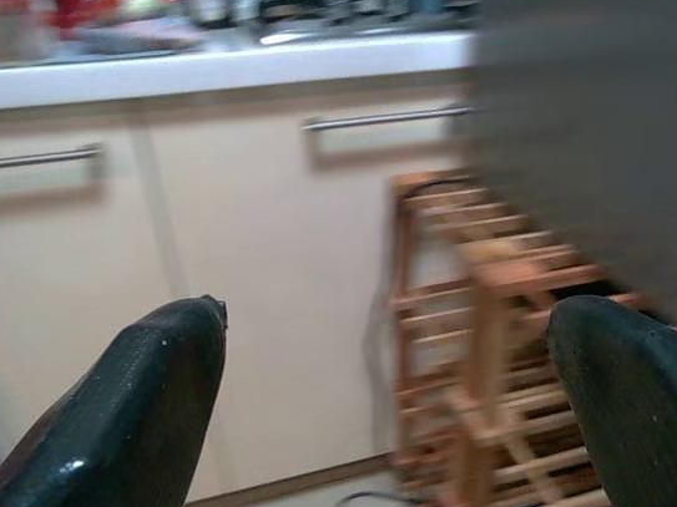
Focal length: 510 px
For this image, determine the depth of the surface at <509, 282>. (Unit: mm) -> 429 mm
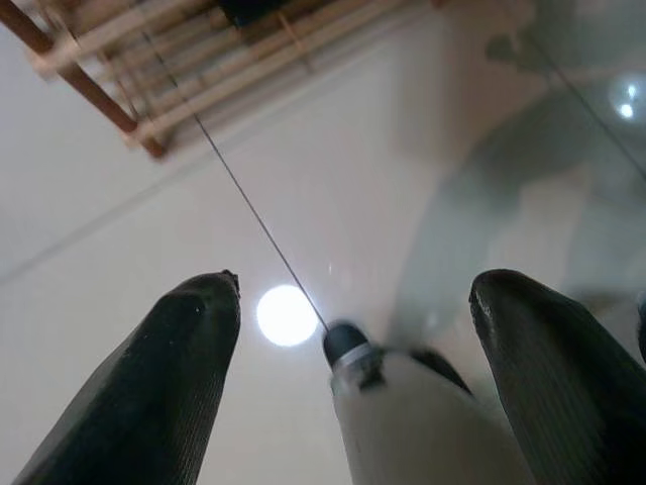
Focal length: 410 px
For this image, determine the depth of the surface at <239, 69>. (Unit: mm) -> 648 mm
